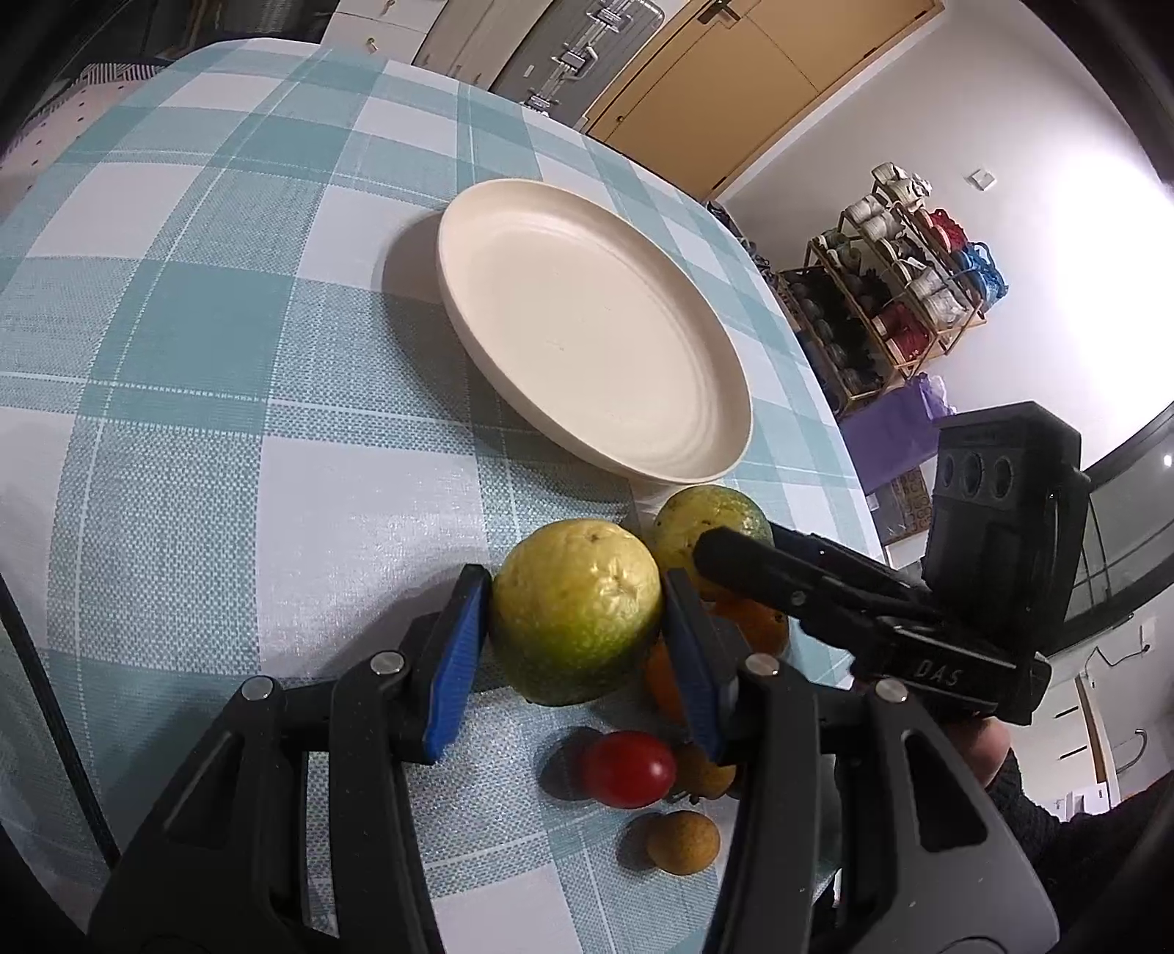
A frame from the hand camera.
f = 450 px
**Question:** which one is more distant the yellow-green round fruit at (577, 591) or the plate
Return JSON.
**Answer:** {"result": "plate"}

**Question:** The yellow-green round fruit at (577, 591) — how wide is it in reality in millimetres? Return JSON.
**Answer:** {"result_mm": 43}

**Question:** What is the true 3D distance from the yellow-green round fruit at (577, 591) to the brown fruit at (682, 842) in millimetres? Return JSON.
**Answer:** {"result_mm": 137}

